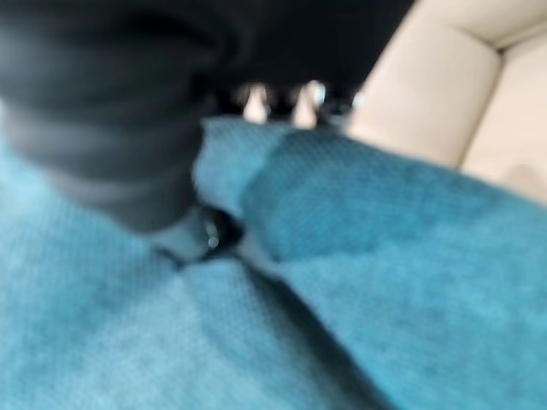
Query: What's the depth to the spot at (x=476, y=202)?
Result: 3.5 inches.
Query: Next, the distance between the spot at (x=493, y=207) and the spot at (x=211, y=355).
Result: 4.1 inches.
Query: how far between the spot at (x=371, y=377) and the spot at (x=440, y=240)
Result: 1.9 inches.
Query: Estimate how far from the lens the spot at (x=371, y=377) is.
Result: 3.3 inches.
